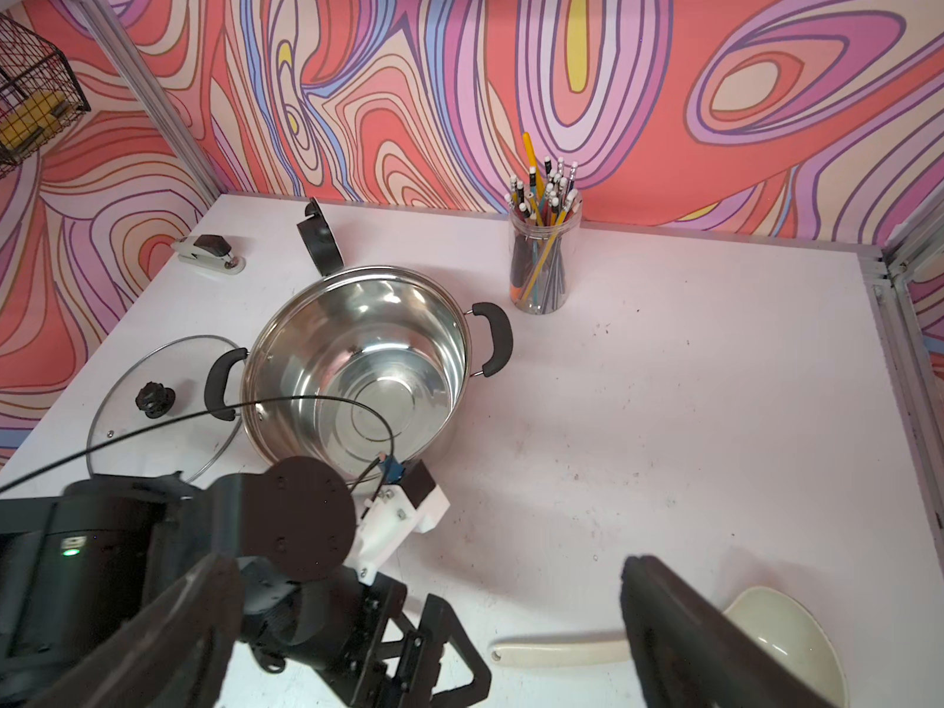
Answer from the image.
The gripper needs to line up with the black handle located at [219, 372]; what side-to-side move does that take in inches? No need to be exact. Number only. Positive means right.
-10
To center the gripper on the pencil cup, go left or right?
right
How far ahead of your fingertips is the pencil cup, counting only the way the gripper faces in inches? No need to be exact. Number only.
17
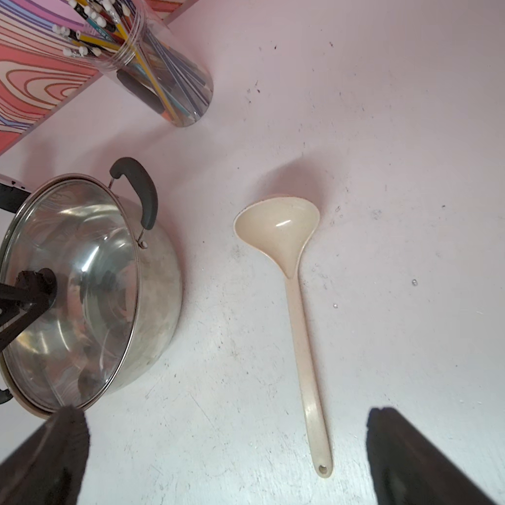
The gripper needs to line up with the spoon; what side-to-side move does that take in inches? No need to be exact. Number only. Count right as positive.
2
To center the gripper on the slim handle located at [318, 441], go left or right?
right
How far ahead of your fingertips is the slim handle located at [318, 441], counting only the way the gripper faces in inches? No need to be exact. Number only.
6
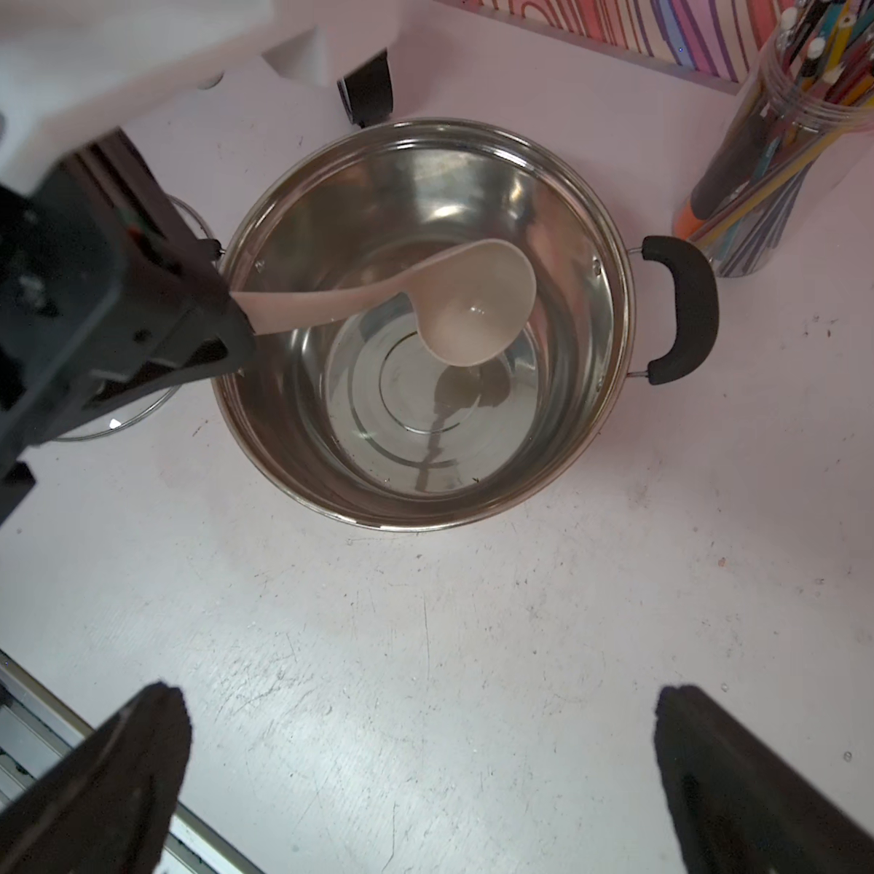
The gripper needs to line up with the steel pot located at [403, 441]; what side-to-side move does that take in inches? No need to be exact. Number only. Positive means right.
-1
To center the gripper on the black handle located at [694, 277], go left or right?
right
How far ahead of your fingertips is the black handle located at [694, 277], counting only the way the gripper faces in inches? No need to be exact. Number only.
9
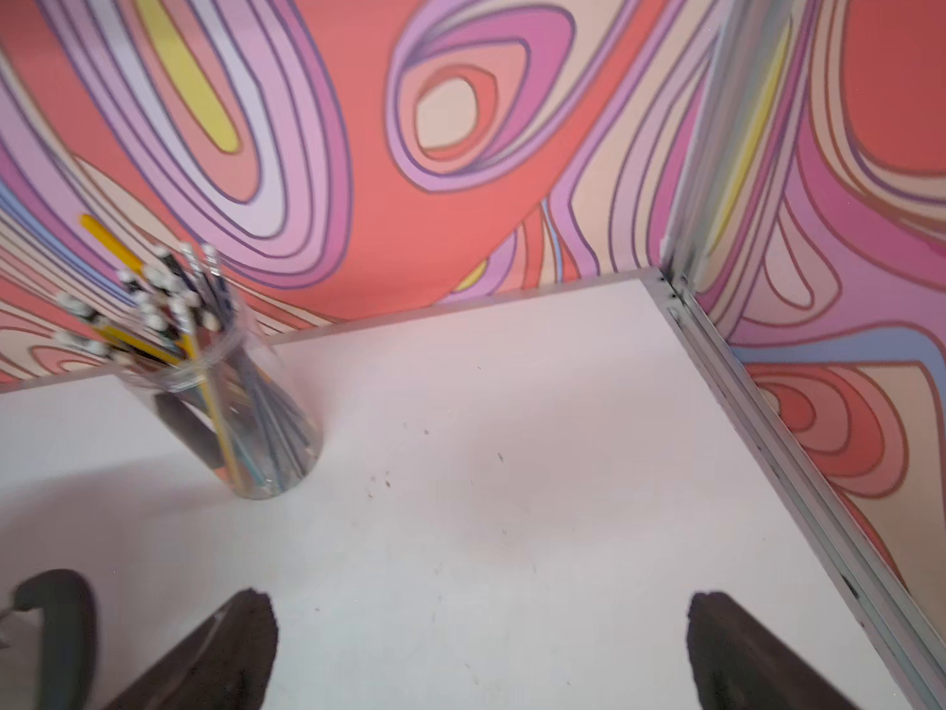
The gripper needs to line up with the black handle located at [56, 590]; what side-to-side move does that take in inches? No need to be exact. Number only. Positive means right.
-8
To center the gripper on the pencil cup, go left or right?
left
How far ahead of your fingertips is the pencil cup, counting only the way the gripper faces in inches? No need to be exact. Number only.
7
